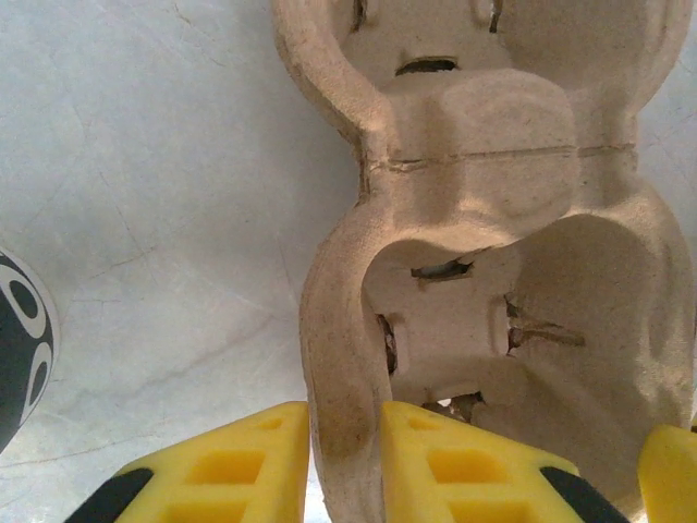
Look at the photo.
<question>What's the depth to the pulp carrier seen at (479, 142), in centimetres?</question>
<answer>Looks like 9 centimetres.</answer>
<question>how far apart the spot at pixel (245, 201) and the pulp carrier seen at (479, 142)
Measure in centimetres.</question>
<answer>Estimated: 7 centimetres.</answer>
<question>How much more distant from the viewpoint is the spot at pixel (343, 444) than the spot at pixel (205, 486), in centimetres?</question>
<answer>4 centimetres.</answer>
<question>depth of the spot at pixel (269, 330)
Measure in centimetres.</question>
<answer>14 centimetres or so.</answer>
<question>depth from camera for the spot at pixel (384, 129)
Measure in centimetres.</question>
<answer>9 centimetres.</answer>
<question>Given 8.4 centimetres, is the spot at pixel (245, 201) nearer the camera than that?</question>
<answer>No</answer>
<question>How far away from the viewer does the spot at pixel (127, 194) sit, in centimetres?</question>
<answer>I'd estimate 13 centimetres.</answer>
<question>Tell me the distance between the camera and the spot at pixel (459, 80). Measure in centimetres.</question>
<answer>Somewhere near 10 centimetres.</answer>
